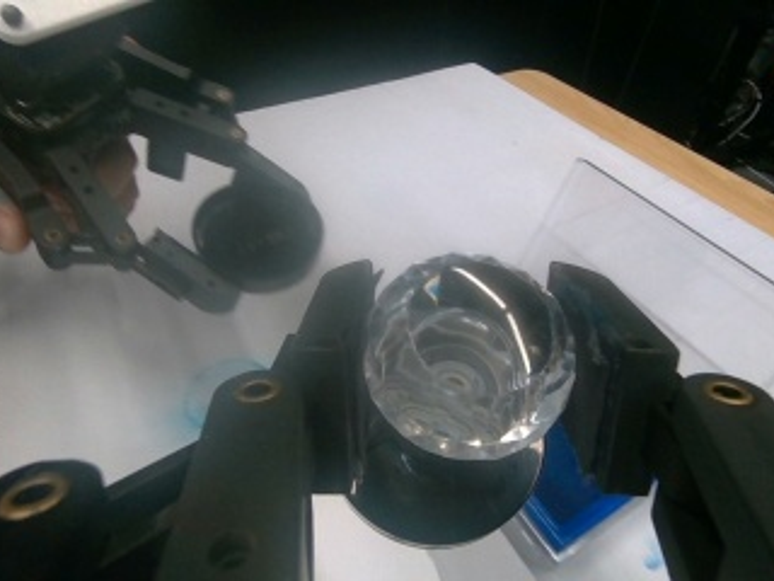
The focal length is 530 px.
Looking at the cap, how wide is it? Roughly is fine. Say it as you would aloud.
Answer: fifty-three millimetres
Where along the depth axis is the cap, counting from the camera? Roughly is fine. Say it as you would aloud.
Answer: two hundred twenty-one millimetres
